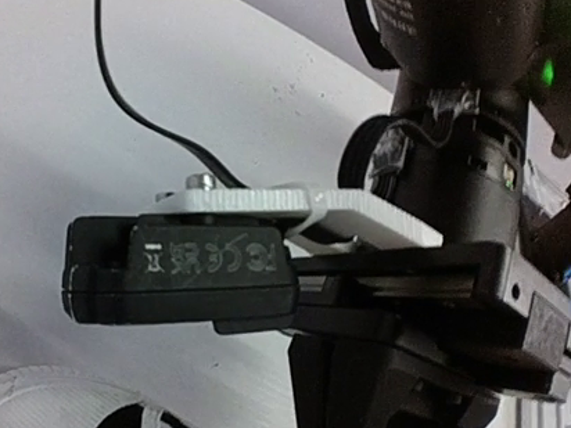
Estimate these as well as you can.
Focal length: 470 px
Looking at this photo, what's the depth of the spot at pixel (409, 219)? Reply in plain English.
12.1 centimetres.
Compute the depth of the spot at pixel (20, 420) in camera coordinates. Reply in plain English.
13.8 centimetres, roughly.
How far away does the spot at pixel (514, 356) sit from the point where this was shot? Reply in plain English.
Its depth is about 11.5 centimetres.
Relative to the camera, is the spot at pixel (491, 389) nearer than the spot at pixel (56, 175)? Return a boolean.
True
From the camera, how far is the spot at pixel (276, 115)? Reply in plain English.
40.8 centimetres or so.
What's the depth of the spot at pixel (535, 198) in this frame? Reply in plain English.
It's about 57.3 centimetres away.
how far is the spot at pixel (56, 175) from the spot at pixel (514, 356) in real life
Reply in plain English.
It comes to 25.2 centimetres.
